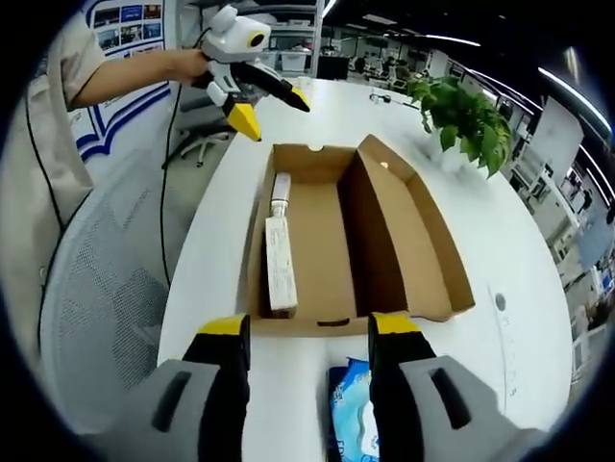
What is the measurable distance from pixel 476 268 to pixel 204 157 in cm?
218.3

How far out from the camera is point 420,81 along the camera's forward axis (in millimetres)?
425

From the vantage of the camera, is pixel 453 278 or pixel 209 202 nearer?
pixel 453 278

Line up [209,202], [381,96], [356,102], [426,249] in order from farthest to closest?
[381,96], [356,102], [209,202], [426,249]

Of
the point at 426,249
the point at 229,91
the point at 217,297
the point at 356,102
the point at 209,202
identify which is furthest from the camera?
the point at 356,102

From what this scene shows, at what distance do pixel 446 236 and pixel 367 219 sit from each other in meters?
0.155

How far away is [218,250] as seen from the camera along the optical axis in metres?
0.295

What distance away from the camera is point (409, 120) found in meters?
0.789

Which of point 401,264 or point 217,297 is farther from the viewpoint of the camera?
point 217,297

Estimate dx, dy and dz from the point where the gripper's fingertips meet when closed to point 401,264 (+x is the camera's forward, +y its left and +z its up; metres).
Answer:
(0.073, -0.089, 0.016)

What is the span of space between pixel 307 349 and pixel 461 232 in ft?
1.296

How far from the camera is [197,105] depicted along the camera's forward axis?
4.939 feet

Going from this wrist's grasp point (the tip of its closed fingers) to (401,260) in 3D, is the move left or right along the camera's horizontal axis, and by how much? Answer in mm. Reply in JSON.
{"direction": "right", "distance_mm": 90}

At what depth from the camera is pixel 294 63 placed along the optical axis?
1.655 m

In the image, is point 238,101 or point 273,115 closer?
point 238,101

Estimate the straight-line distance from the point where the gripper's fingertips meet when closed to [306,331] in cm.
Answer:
8.1

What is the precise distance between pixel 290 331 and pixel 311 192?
26.4 centimetres

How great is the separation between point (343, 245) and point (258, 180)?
0.727ft

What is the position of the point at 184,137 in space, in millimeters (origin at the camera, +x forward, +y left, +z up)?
(1814, 1394, 1020)

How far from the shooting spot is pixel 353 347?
0.219 meters

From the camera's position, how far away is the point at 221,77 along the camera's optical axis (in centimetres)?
16.6

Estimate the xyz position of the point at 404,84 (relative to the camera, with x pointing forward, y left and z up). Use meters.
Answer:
(3.778, -2.430, 3.643)

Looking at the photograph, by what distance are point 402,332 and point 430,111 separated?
23.44 inches

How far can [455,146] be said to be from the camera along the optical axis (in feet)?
1.453

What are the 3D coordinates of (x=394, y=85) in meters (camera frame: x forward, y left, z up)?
(3.834, -2.159, 3.576)

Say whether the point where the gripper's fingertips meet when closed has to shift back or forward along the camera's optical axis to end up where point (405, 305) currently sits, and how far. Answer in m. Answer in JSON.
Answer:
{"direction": "forward", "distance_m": 0.044}

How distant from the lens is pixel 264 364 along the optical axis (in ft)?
0.655
